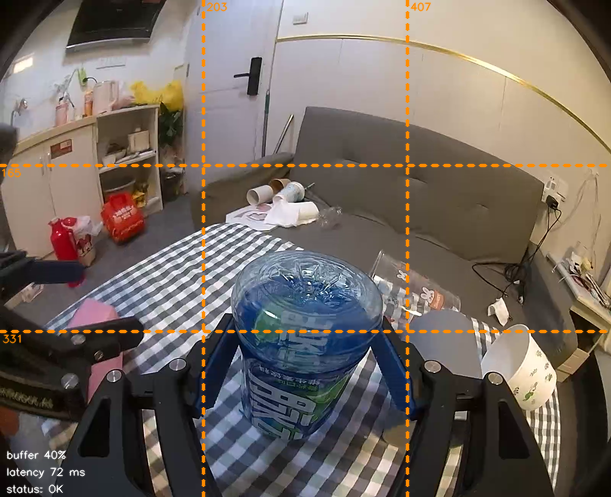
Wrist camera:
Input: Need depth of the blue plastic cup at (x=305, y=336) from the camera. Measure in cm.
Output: 7.9 centimeters
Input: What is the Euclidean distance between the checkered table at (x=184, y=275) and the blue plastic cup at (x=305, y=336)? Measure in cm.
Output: 22.6 centimeters
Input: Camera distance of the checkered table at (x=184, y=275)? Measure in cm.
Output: 25.3 centimeters
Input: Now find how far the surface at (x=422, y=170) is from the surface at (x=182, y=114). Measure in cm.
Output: 173.6 centimeters
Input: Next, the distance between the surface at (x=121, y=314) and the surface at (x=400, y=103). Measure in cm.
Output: 115.0 centimeters
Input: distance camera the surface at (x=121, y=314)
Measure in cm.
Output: 18.6 centimeters
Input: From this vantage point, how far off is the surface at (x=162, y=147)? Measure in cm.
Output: 146.3 centimeters
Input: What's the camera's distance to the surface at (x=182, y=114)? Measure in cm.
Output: 141.6 centimeters
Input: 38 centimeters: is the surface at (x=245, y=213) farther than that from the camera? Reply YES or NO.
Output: YES
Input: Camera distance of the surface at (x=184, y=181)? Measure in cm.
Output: 178.1 centimeters
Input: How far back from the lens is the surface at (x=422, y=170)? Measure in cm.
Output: 81.8 centimeters
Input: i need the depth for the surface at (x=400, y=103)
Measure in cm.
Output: 81.9 centimeters
